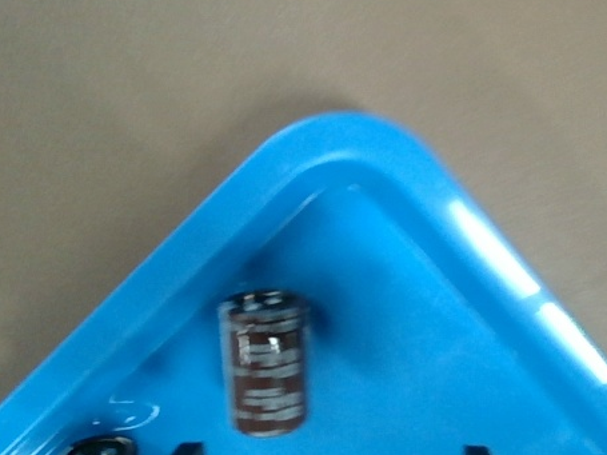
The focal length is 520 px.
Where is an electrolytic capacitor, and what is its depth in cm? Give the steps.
Position in the image: (262, 322)
Edge pixels: (264, 291), (264, 435)
Span in pixels = 435 - 291 = 144 px
True span: about 4.7 cm
Distance from the camera = focal length * true span / span in pixels = 520 * 4.7 / 144 = 17.0 cm
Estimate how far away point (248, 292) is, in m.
0.173
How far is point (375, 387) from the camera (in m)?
0.204
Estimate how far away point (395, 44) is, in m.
0.173
